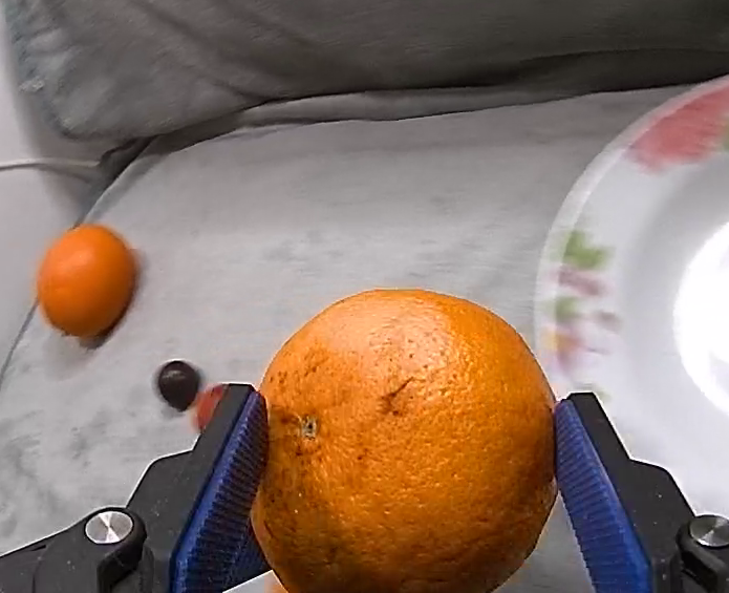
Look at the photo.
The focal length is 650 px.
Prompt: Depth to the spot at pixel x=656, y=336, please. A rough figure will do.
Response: 8 in

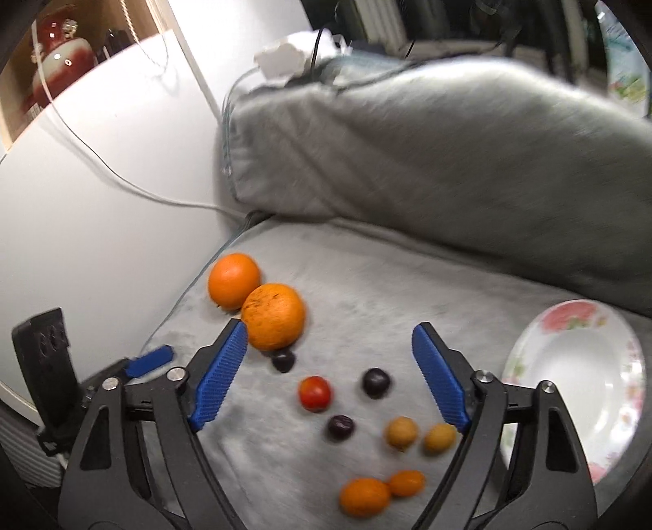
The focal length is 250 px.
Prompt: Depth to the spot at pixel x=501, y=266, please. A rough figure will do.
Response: 9 in

